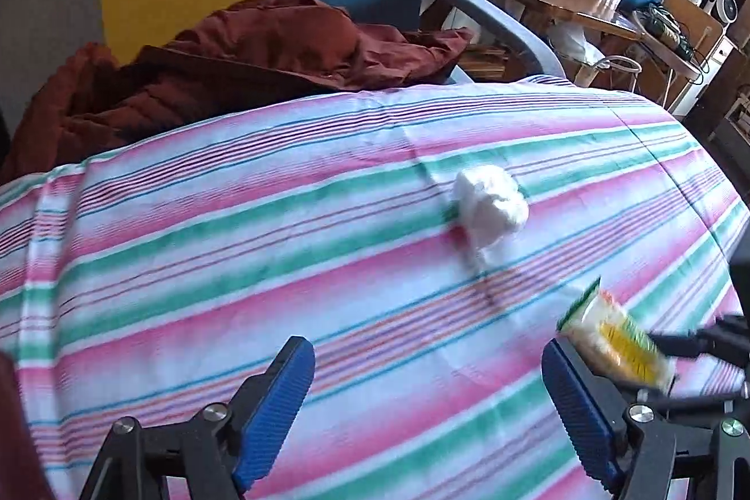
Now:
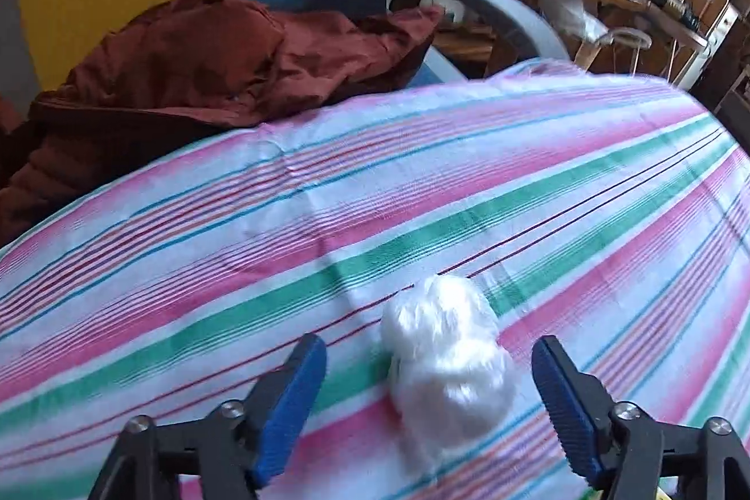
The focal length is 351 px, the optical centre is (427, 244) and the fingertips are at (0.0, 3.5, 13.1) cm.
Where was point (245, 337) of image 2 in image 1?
[369, 192]
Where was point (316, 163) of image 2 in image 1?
[405, 114]
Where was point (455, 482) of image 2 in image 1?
[494, 281]
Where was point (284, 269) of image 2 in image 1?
[392, 161]
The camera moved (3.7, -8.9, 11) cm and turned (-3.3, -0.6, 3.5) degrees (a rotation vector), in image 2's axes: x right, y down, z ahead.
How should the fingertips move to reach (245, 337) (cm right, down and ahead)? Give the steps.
In image 1: (369, 192)
Lens distortion: too large to triangulate
Estimated depth ~ 13.3 cm
Right of the camera ~ -7.8 cm
Down from the camera ~ 4.0 cm
From the fingertips = (right, down, depth) - fingertips = (-7.8, 4.0, 13.3) - (0.0, 3.5, 13.1) = (-7.8, 0.5, 0.2) cm
If I closed now, would that point be between the fingertips? no
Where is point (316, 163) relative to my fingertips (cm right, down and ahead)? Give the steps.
In image 1: (405, 114)
Lens distortion: small
Without the rotation = (405, 114) rotated by (3.3, 0.6, -3.5) degrees = (400, 92)
Parallax in x = 400 - 316 = 84 px
Pixels from centre = 400 - 427 = -27 px
Depth = (focal length * move right - pixels from centre * move ahead) / parallax = (351 * 3.7 - (-27) * 11) / 84 = (1298.7 - (-297)) / 84 = 1595.7 / 84 = 19.0 cm
Right of the camera ~ -6.4 cm
Down from the camera ~ -4.7 cm
From the fingertips = (right, down, depth) - fingertips = (-6.4, -4.7, 19.0) - (0.0, 3.5, 13.1) = (-6.4, -8.2, 5.9) cm
If I closed now, would that point be between the fingertips? no
